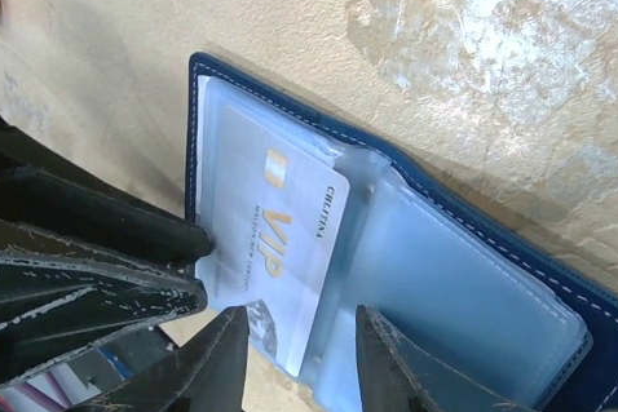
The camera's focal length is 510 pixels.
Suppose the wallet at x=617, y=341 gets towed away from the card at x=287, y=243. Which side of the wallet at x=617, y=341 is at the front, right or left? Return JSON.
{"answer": "right"}
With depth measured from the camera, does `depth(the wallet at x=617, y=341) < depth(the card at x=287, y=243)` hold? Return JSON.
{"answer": "yes"}
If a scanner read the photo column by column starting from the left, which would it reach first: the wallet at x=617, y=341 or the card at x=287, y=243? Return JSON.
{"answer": "the card"}
